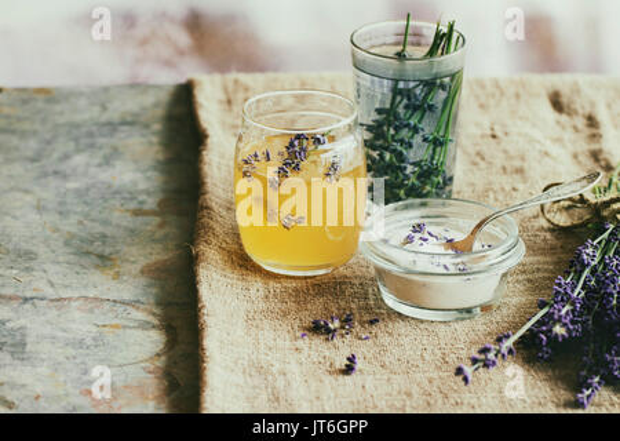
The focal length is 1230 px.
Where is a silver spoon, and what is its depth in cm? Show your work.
Location: (531, 201)
Opposite edges: (444, 247), (600, 172)
Span in the image = √((600 − 444)² + (247 − 172)²) = 173 px
Actual span ≈ 9.4 cm
Distance = focal length × actual span / span in the image = 1230 × 9.4 / 173 = 66.8 cm
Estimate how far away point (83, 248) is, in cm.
70.2
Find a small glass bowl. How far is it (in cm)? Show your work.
Location: (438, 266)
Opposite edges: (361, 251), (517, 263)
Span in the image = √((517 − 361)² + (263 − 251)²) = 156 px
Actual span ≈ 8.0 cm
Distance = focal length × actual span / span in the image = 1230 × 8.0 / 156 = 63.1 cm
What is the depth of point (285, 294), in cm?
66.1
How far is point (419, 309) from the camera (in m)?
0.634
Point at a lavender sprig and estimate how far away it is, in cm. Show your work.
Location: (334, 325)
Opposite edges: (313, 328), (352, 323)
Span in the image = √((352 − 313)² + (328 − 323)²) = 39 px
Actual span ≈ 2.0 cm
Distance = focal length × actual span / span in the image = 1230 × 2.0 / 39 = 63.1 cm
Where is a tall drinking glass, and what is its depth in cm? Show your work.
Location: (408, 106)
Opposite edges: (400, 21), (418, 197)
Span in the image = √((418 − 400)² + (197 − 21)²) = 177 px
Actual span ≈ 10.1 cm
Distance = focal length × actual span / span in the image = 1230 × 10.1 / 177 = 70.2 cm
